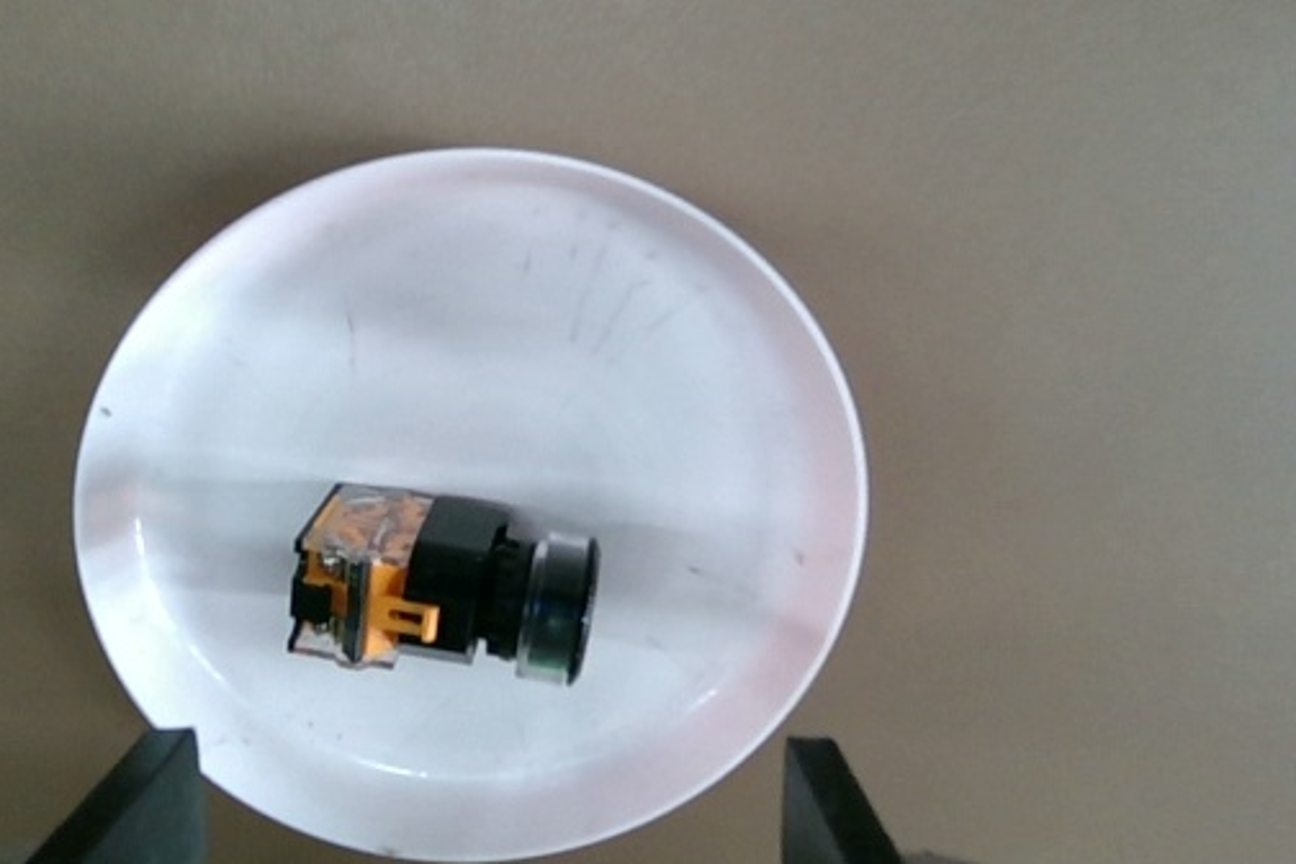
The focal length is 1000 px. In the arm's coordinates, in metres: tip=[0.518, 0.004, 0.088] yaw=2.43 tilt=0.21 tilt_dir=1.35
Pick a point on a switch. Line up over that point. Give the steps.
Switch: at (438, 587)
Going straight down, the gripper lands at: (488, 590)
Error right in the image ≈ -0.011 m
Error up in the image ≈ 0.001 m
Image right, in the arm's axes = (cos(yaw), sin(yaw)) = (cos(2.43), sin(2.43)) = (-0.757, 0.653)
Image up, in the arm's axes = (-sin(yaw), cos(yaw)) = (-0.653, -0.757)
Move = error right · image right + error up · image up = -0.011 · (-0.757, 0.653) + 0.001 · (-0.653, -0.757) = (0.008, -0.008) m
New position = tip + move = (0.518, 0.004) + (0.008, -0.008) = (0.526, -0.004) m
Distance to move = √(0.008² + (-0.008)²) = 0.011 m
Lined up already (within 0.02 m)? 0.011 < 0.02, so yes
